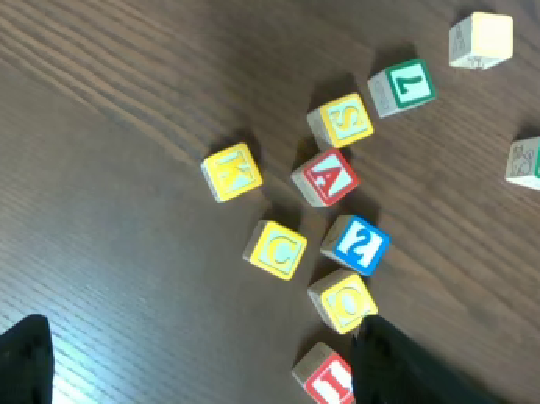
Q1. A person faces the camera. To push the yellow-faced block at x=339, y=120 toward the yellowish cube at x=231, y=172, which way should they slide it, their left or right?
(A) left (B) right
A1. B

Q2. If this photo were rotated 90 degrees counterclockwise, would the yellowish cube at x=231, y=172 be above or below the yellowish block at x=481, y=39?
(A) above (B) below
A2. B

Q3. Suppose someone rolled the yellow-faced block at x=339, y=120 directly at the yellowish block at x=481, y=39. Would it head toward the left or right of the photo?
(A) right (B) left
A3. A

Q4. Turn the image upside down: which of the yellowish block at x=481, y=39 or the yellow-faced block at x=339, y=120 would now appear higher?
(A) the yellowish block (B) the yellow-faced block
A4. B

Q5. When a scanner sweeps this picture from top to bottom, does it reach the yellowish cube at x=231, y=172 later than the yellowish block at x=481, y=39?
(A) no (B) yes
A5. B

